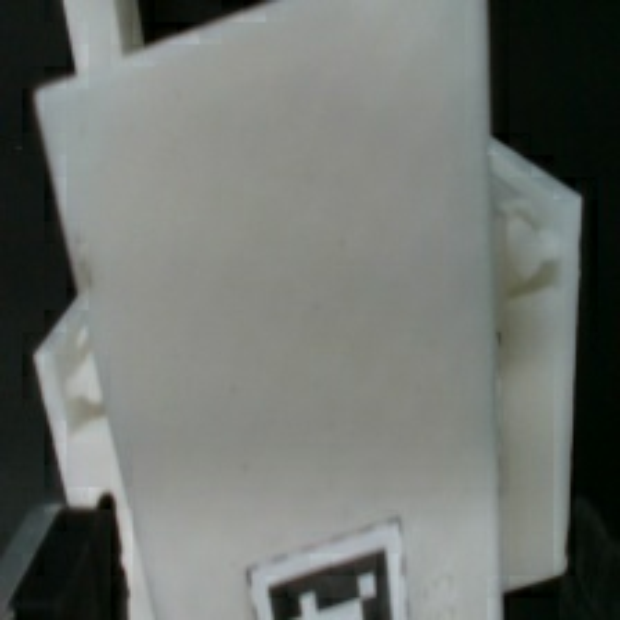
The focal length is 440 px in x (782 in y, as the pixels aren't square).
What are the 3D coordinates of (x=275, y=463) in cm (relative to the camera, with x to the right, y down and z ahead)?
(-0.6, 1.3, 6.5)

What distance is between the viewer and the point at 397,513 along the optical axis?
0.069 metres

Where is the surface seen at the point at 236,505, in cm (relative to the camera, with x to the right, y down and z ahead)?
(-1.2, 1.7, 6.6)

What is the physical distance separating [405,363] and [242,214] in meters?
0.026

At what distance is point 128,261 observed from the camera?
5.7 centimetres

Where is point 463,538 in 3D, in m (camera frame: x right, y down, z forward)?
(0.024, 0.021, 0.070)

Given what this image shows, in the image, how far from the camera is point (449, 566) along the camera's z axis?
0.234 feet

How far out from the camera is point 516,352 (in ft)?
0.327

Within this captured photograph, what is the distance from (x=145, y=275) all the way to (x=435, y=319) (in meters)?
0.040

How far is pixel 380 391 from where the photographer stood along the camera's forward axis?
0.209 ft

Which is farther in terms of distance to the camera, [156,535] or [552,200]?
[552,200]

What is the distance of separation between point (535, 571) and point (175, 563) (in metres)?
0.091

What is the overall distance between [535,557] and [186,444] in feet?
0.300

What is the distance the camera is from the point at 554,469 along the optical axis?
0.348ft

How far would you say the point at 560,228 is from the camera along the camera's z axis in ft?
0.316

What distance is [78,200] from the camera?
0.054 metres

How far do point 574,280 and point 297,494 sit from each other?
2.77 inches

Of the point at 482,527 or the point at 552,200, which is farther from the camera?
the point at 552,200

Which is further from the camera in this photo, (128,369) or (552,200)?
(552,200)

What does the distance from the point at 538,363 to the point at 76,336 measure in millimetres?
105

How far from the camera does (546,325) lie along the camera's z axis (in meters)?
0.099
